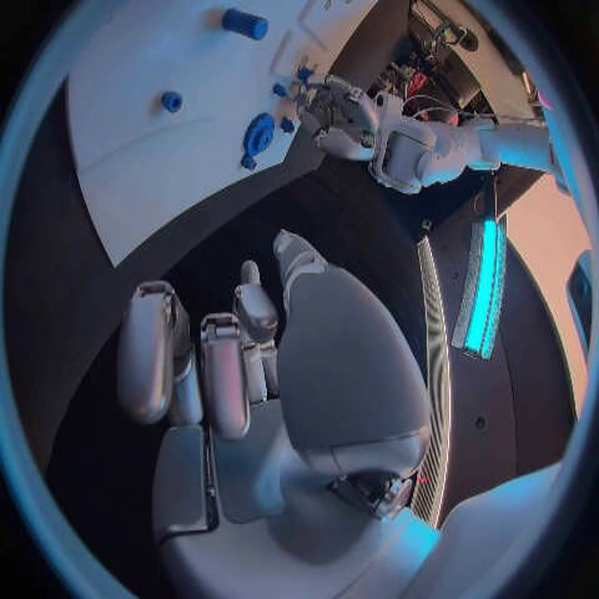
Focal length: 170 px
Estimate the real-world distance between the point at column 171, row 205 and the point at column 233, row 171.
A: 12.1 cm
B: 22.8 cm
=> A
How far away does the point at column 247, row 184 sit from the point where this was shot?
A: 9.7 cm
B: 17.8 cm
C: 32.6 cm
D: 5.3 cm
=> C
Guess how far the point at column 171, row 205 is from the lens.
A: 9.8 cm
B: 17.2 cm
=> B
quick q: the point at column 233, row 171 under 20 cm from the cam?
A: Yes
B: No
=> B
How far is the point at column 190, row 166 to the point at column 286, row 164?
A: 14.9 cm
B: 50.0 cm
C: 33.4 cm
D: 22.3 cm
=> C
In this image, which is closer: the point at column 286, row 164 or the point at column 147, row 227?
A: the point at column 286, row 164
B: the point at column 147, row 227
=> B
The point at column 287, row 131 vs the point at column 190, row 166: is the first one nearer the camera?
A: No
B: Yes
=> A
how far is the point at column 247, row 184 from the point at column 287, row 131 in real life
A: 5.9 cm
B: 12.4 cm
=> B
